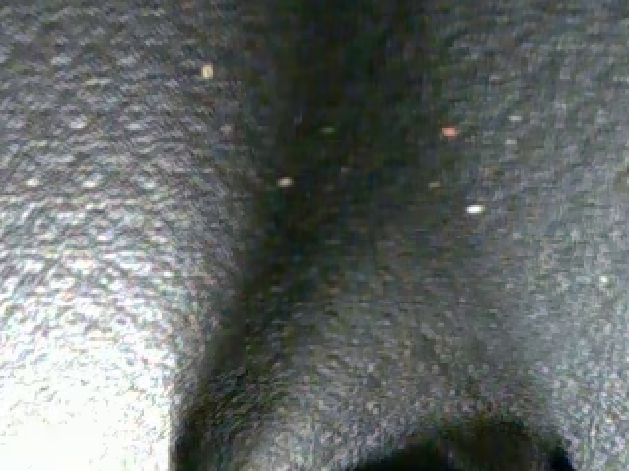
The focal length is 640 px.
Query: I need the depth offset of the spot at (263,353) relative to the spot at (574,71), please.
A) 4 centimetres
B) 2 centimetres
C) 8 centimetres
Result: B)
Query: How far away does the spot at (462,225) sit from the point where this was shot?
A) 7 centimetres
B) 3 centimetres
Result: A)
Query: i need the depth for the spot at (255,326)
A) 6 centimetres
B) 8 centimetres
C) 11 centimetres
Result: B)
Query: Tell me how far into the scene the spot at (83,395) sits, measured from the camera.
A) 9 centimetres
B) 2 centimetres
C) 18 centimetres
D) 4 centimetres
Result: A)
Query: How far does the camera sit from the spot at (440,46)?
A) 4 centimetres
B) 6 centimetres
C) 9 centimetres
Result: B)
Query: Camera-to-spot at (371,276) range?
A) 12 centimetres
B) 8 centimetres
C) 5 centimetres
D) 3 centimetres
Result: B)
